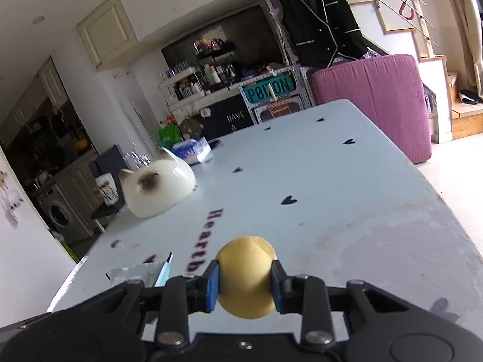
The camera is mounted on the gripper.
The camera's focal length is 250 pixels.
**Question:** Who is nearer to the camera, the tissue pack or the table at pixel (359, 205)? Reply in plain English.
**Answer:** Looks like the table.

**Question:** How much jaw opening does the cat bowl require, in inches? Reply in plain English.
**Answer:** It's about 4.2 inches across.

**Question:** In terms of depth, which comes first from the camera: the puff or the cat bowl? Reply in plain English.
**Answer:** The puff is the nearer one.

